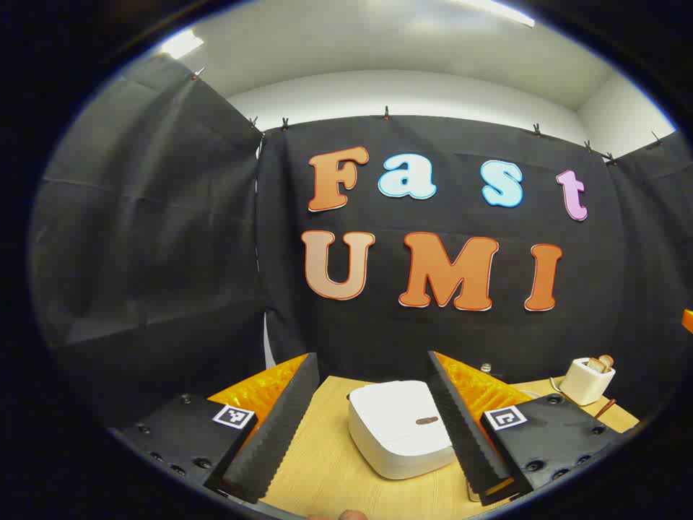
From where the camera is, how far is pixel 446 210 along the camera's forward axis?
0.803m

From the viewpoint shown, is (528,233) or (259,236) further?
(259,236)

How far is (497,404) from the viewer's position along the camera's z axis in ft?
0.218

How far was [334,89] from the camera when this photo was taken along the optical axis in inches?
39.81

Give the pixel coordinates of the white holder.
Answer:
[587, 379]

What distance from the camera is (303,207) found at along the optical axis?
1004 millimetres

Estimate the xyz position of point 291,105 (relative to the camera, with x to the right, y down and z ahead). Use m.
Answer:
(-0.356, -1.039, 1.061)

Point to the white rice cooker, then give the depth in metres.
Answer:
(398, 426), 0.307 metres

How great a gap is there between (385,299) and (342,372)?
0.452m

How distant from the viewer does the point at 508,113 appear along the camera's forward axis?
78.1cm

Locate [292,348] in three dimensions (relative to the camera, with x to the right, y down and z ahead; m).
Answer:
(-0.276, 0.494, 1.048)

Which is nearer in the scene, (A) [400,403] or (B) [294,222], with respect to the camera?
(A) [400,403]

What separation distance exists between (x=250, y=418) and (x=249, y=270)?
100.5 centimetres

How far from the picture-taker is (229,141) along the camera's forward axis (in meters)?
0.821

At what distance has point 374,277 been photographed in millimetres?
880

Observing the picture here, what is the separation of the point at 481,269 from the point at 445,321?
0.264 meters

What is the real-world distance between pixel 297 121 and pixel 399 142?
61.1 centimetres

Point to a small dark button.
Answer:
(426, 420)

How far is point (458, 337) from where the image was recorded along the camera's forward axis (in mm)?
768

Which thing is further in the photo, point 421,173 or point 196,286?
point 421,173
